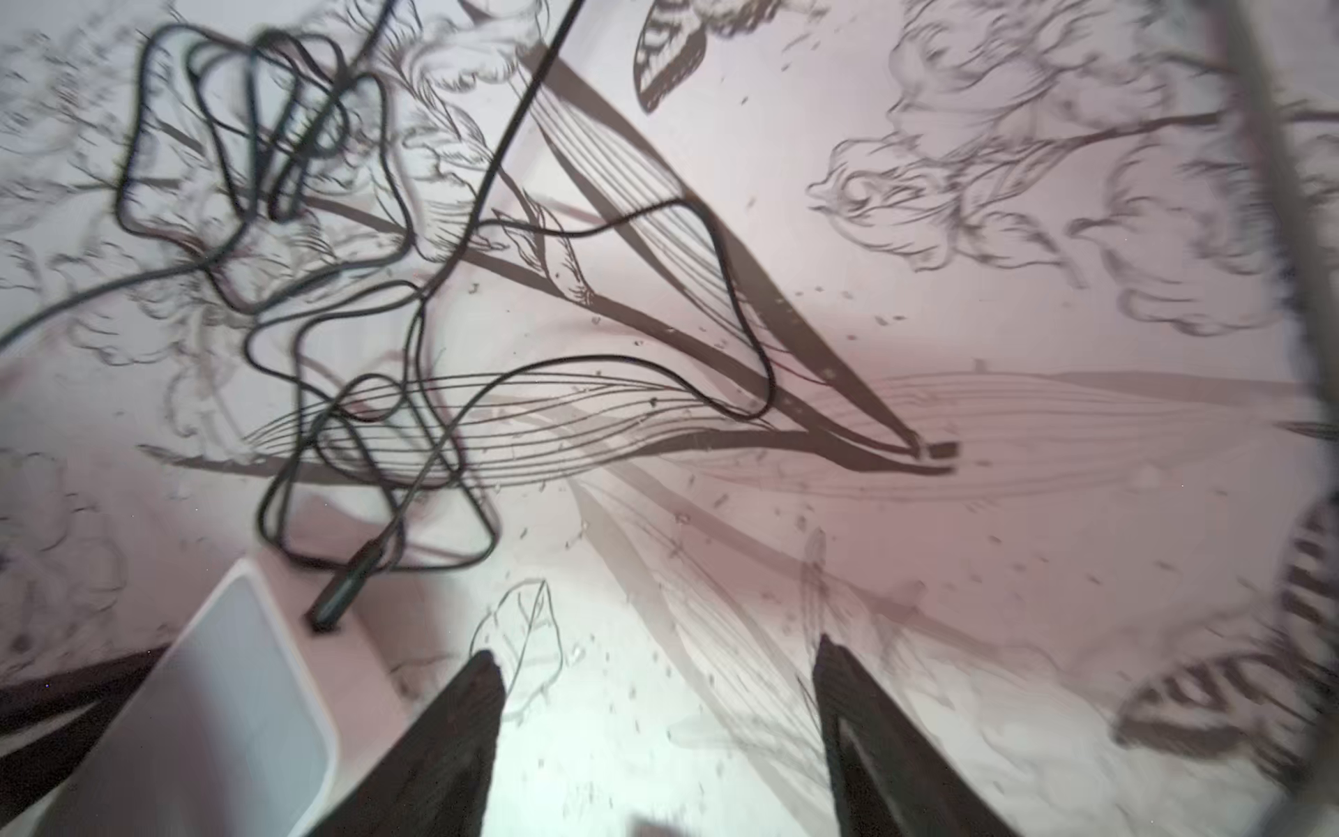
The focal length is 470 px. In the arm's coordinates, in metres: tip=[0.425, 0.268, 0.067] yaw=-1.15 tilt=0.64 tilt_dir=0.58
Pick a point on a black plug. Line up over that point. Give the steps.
Black plug: at (337, 597)
Spot straight below the gripper: (671, 612)
Error right in the picture ≈ -0.091 m
Error up in the picture ≈ 0.008 m
Picture right, in the arm's axes = (cos(yaw), sin(yaw)) = (cos(-1.15), sin(-1.15)) = (0.408, -0.913)
Picture up, in the arm's axes = (-sin(yaw), cos(yaw)) = (0.913, 0.408)
Move = error right * picture right + error up * picture up = -0.091 * (0.408, -0.913) + 0.008 * (0.913, 0.408) = (-0.030, 0.086) m
Target = tip + move = (0.425, 0.268) + (-0.030, 0.086) = (0.395, 0.354) m
Length of the move = sqrt((-0.030)^2 + 0.086^2) = 0.091 m
Lined up to begin with (within 0.02 m)? 0.091 >= 0.02, so no
